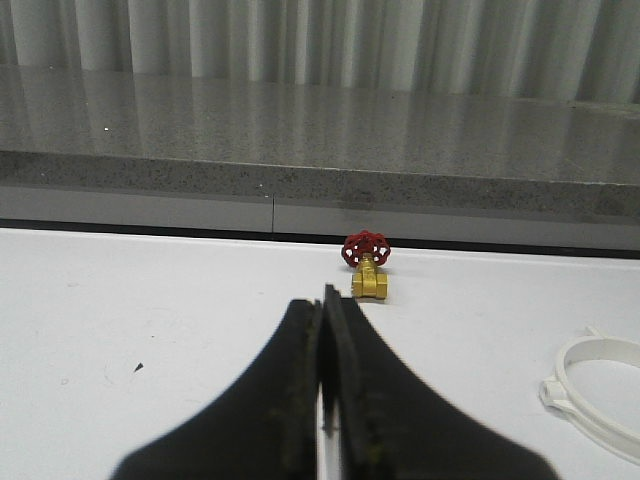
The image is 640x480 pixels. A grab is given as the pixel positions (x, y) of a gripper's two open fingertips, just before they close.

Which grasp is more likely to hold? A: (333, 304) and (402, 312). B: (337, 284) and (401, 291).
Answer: B

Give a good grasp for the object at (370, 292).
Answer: [[327, 260], [405, 256]]

